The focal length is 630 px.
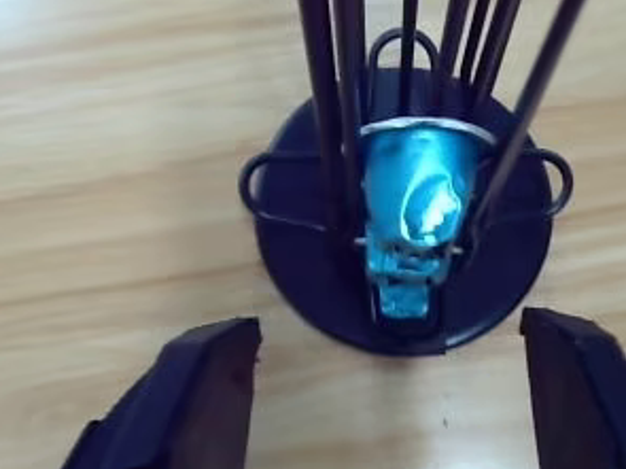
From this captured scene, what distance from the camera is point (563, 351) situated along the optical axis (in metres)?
0.10

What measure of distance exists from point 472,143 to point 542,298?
10.9 centimetres

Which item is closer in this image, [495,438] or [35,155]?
[495,438]

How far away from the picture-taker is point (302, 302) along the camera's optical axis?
22.9 cm

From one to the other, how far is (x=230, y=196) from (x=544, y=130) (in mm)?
124

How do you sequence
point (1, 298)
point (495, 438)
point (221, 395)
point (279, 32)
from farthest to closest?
point (279, 32) > point (1, 298) > point (495, 438) > point (221, 395)

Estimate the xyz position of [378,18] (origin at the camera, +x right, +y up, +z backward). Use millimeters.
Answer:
(27, 85, -271)

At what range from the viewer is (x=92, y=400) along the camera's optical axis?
230 millimetres

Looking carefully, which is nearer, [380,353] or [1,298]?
[380,353]

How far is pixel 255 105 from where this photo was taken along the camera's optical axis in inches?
10.35

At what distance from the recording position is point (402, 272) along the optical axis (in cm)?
16.8

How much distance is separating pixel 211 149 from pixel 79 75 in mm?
60

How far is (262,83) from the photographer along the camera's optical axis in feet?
0.87

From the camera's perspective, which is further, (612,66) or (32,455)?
(612,66)

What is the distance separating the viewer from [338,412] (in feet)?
0.72

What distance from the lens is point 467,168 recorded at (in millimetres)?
142

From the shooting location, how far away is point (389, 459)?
0.21m

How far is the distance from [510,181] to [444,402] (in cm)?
8.5

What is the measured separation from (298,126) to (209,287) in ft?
0.23

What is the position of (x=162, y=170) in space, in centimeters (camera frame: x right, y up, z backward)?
(-5.6, 2.3, -25.7)

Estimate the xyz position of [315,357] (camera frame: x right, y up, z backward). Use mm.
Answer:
(0, -45, -228)

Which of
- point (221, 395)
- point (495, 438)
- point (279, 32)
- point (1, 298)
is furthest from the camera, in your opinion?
point (279, 32)

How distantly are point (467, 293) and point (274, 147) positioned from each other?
0.294 ft
